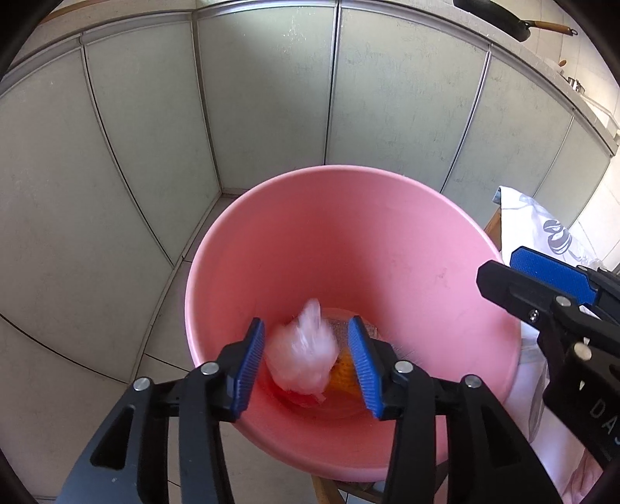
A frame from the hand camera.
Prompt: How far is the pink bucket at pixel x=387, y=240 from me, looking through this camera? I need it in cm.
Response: 23.8 cm

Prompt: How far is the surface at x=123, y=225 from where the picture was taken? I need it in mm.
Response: 390 mm

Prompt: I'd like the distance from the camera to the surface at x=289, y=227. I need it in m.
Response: 0.213 m

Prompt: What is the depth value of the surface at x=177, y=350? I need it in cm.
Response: 53.9 cm

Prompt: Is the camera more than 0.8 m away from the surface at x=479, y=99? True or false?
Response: false

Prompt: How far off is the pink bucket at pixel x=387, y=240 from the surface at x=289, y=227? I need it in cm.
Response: 10.3 cm

